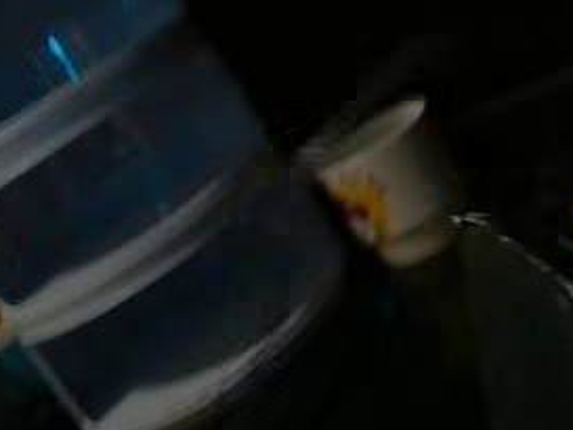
1. Compute the norm of the vector from the spot at x=215, y=87 to the spot at x=555, y=273. Answer in inches. Leave out the unit.
19.7
2. How much farther than the spot at x=532, y=259 is the spot at x=126, y=114 from the camera? Answer in inches. Leave out the unit.
17.3
3. distance from camera to the spot at x=215, y=87? Answer in inches. Leave out the unit.
22.6
4. I'm checking: the spot at x=97, y=68 further than 30 in from the camera? Write 1 for yes and 0 for no.
0
5. distance from the spot at x=126, y=114 to the spot at x=435, y=36? Answer in inches. Leave out the unit.
8.4
6. For the spot at x=555, y=273 and the spot at x=435, y=36, whose distance to the camera is larger?
spot at x=435, y=36
